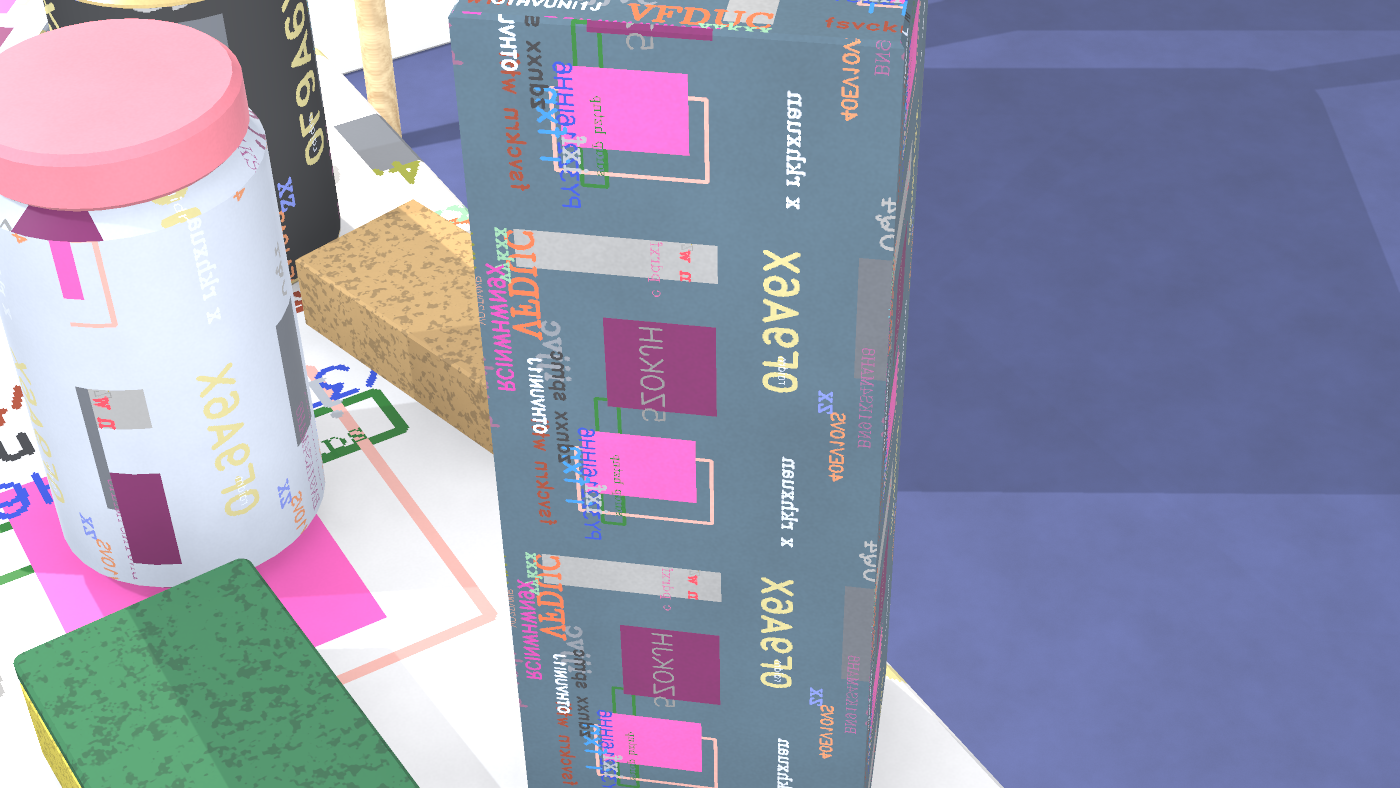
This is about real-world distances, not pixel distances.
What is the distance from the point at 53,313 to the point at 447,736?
0.136m

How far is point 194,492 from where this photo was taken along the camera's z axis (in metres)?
0.507

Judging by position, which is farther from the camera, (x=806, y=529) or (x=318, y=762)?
(x=318, y=762)

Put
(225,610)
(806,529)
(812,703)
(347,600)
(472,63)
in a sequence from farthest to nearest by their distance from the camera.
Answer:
(347,600) > (225,610) > (812,703) > (806,529) > (472,63)

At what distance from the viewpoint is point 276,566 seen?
539 mm

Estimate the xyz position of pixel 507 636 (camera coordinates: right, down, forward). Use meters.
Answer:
(-0.049, 0.061, 0.518)

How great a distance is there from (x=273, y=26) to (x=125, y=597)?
0.168m

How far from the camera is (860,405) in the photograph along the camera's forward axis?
368 millimetres

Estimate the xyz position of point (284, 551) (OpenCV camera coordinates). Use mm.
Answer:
(-110, 42, 543)

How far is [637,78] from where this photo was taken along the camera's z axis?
332 mm

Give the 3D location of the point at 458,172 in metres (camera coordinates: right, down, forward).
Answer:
(-0.230, -0.211, 1.948)

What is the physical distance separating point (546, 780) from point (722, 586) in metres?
0.077

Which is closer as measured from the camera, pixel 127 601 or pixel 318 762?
pixel 318 762

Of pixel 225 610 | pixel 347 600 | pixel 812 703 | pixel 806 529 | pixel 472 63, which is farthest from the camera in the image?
pixel 347 600

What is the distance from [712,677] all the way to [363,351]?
21.8 cm

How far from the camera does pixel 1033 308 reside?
5.803 ft

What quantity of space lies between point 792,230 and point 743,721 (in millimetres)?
125

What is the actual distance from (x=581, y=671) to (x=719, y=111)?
0.463ft

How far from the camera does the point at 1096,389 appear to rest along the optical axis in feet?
5.518

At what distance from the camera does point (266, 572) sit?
1.761 feet

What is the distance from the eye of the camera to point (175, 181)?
18.04 inches

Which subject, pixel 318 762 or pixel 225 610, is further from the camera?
pixel 225 610

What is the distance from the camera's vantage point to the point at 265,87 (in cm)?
58.8
